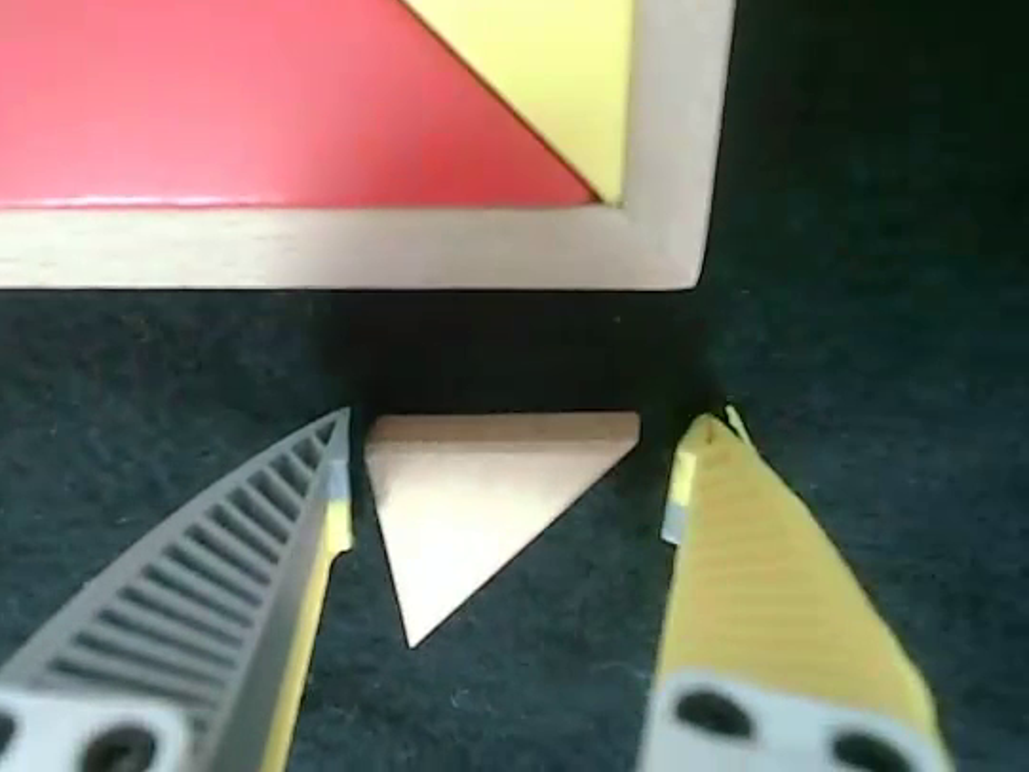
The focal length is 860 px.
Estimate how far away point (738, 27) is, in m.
0.092
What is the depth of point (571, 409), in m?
0.114
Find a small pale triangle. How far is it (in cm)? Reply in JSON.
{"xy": [480, 497], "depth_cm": 11.8}
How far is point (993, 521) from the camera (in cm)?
11.1
